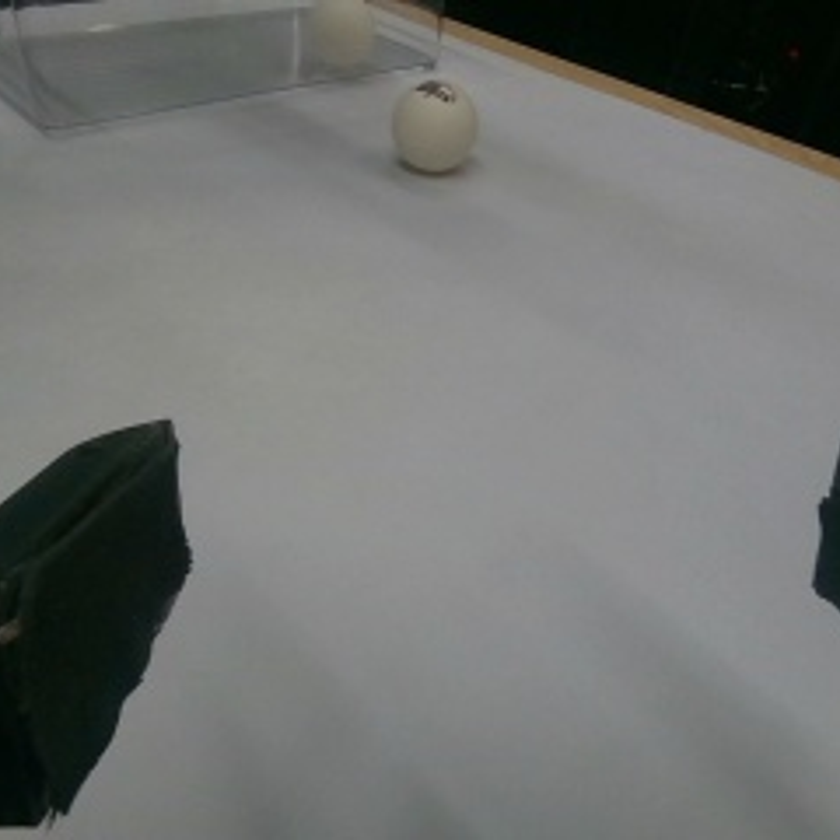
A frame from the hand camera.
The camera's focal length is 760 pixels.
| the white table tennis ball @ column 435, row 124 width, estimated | 3.8 cm |
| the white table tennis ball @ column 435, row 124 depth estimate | 33.4 cm |
